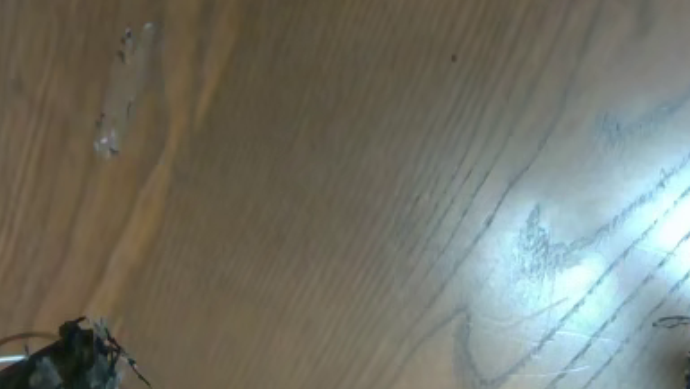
what's the real distance the surface at [224, 361] to the surface at [569, 172]
Tell me briefly.
Answer:
~9.3 in
Estimate how far from the lens the surface at [646, 72] is. Tell me briefly.
Answer:
Estimated at 10.6 in.
In terms of distance to the camera, which is greater: the surface at [569, 172] or the surface at [214, 316]? Tell me briefly.
Answer:
The surface at [214, 316] is further.
What depth does the camera see the surface at [635, 128] at? Tell me briefly.
Answer:
That's 11.0 in.
is the surface at [224, 361] more distant from the lens than the surface at [214, 99]
Answer:
Yes.
depth from camera for the surface at [217, 172]
Tell me briefly.
Answer:
The camera is 12.9 in from the surface at [217, 172].
How far do you reckon the surface at [635, 128] is from the surface at [217, 172]? Tell me briefly.
Answer:
The distance is about 8.7 in.
Now find how far the surface at [646, 72] is from the surface at [214, 316]. Tell me briefly.
Answer:
10.9 in or so.
